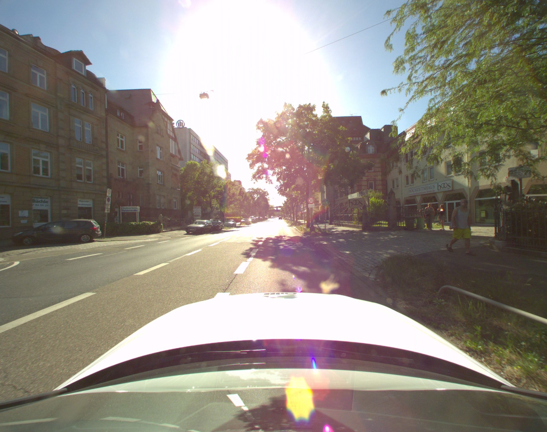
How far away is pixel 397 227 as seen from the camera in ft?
46.5

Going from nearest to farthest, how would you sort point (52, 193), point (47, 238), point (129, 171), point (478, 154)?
point (478, 154) < point (47, 238) < point (52, 193) < point (129, 171)

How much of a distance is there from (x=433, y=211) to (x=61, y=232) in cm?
2464

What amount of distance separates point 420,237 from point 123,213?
24.5m

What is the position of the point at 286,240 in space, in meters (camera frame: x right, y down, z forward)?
(0.61, 1.65, 13.28)

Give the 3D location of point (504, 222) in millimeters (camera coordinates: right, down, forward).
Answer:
(7057, 247, 6367)

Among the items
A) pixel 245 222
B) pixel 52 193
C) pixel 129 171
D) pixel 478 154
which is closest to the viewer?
pixel 478 154

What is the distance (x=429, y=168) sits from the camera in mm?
24158

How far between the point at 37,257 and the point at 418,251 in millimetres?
16859

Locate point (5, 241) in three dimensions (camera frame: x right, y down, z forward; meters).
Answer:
(-20.32, 1.97, 15.30)

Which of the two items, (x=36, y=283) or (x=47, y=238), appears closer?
(x=36, y=283)

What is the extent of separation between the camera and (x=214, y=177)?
153ft

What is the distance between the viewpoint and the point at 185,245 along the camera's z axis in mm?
12972

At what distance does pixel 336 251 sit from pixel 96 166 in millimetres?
25875

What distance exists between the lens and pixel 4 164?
16092 millimetres

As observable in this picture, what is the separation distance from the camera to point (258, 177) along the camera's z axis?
21.9 m

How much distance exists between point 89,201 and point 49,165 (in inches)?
168

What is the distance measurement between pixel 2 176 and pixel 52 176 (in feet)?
9.58

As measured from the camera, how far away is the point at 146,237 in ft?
62.0

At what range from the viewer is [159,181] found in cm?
2979

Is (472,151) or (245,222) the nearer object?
(472,151)

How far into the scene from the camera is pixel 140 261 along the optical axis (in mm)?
7917

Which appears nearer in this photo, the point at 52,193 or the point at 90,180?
the point at 52,193
